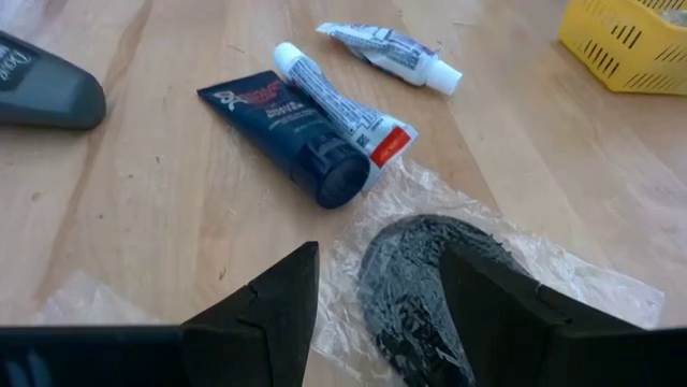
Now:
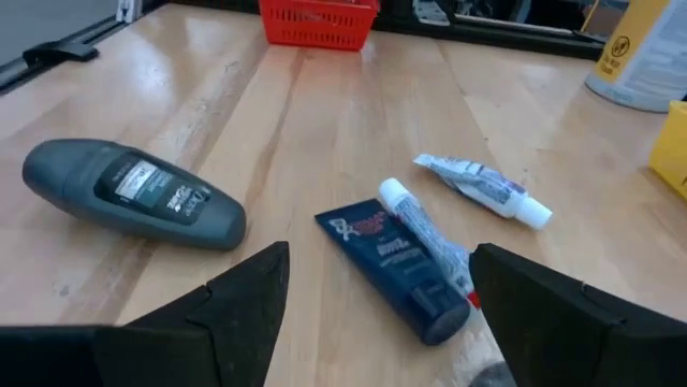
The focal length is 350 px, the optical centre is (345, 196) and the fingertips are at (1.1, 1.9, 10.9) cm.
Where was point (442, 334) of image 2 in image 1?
[340, 194]
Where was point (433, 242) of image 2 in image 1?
[330, 101]
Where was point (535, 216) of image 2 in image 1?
[445, 81]
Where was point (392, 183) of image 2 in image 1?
[286, 46]
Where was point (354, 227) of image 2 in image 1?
[243, 97]
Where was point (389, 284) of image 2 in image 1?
[279, 148]
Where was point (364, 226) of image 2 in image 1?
[255, 96]
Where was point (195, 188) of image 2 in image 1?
[14, 48]
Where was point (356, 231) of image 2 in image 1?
[245, 100]
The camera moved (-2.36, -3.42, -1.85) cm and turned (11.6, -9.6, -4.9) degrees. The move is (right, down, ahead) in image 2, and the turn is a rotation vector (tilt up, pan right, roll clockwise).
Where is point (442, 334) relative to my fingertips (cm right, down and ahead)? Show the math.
Match in image 1: (340, 194)
Lens distortion: small
With the camera's turn undone = (340, 194) rotated by (-11.6, 9.6, 4.9) degrees = (397, 268)
Parallax in y = 268 - 334 = -66 px
Pixels from centre = 268 - 196 = 72 px
Depth = (focal length × move down - pixels from centre × move ahead) / parallax = (350 × (-3.42) - 72 × (-1.85)) / (-66) = (-1197 - (-133.2)) / (-66) = -1063.8 / (-66) = 16.1 cm
Right of the camera = (x - centre x) × depth / focal length = (442 - 345) × 16.1 / 350 = 4.5 cm
Down from the camera = (y - centre y) × depth / focal length = (334 - 196) × 16.1 / 350 = 6.3 cm
From the fingertips = (right, down, depth) - fingertips = (4.5, 6.3, 16.1) - (1.1, 1.9, 10.9) = (3.4, 4.4, 5.2) cm
If I closed now, would that point be between the fingertips? no
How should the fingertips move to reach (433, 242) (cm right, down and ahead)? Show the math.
Match in image 1: (330, 101)
Lens distortion: small
With the camera's turn undone = (330, 101) rotated by (-11.6, 9.6, 4.9) degrees = (394, 175)
Parallax in y = 175 - 242 = -67 px
Pixels from centre = 175 - 196 = -21 px
Depth = (focal length × move down - pixels from centre × move ahead) / parallax = (350 × (-3.42) - (-21) × (-1.85)) / (-67) = (-1197 - 38.85) / (-67) = -1235.85 / (-67) = 18.4 cm
Right of the camera = (x - centre x) × depth / focal length = (433 - 345) × 18.4 / 350 = 4.6 cm
Down from the camera = (y - centre y) × depth / focal length = (242 - 196) × 18.4 / 350 = 2.4 cm
From the fingertips = (right, down, depth) - fingertips = (4.6, 2.4, 18.4) - (1.1, 1.9, 10.9) = (3.5, 0.5, 7.5) cm
If I closed now, would that point be between the fingertips? no
